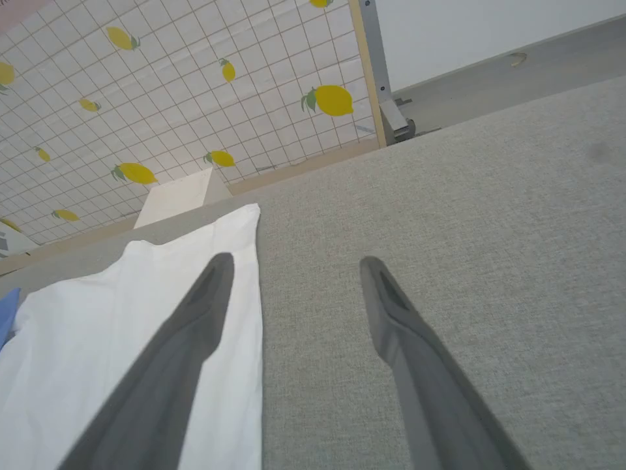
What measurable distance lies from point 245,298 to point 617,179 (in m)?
0.282

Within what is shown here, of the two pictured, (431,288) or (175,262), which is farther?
(175,262)

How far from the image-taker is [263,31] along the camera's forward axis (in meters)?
0.665

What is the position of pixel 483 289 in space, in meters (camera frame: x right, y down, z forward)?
(0.106, 0.034, 0.211)

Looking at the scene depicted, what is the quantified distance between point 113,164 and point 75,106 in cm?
17.9

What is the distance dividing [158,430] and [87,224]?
1.245 metres

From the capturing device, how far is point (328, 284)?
248mm

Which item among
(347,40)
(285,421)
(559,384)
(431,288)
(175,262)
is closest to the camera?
(559,384)

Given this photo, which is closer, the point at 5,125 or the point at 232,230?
the point at 232,230

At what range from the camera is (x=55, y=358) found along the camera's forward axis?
27.8 centimetres

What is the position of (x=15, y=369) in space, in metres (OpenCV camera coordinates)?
(-0.281, 0.127, 0.274)

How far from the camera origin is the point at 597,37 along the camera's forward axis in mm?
890

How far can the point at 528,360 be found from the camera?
7.05 inches

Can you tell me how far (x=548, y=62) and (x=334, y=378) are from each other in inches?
44.18

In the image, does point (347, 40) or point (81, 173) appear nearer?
point (347, 40)

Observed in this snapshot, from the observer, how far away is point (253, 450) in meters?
0.183

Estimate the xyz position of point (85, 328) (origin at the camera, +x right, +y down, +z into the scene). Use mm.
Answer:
(-222, 91, 294)

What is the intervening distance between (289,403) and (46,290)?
1.020 ft

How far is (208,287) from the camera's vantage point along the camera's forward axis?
0.091 m

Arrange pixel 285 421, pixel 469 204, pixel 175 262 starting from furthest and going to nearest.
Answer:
pixel 175 262
pixel 469 204
pixel 285 421

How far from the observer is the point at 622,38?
2.887ft

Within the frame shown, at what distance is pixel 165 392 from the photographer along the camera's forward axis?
65 mm

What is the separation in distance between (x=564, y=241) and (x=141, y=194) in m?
1.033
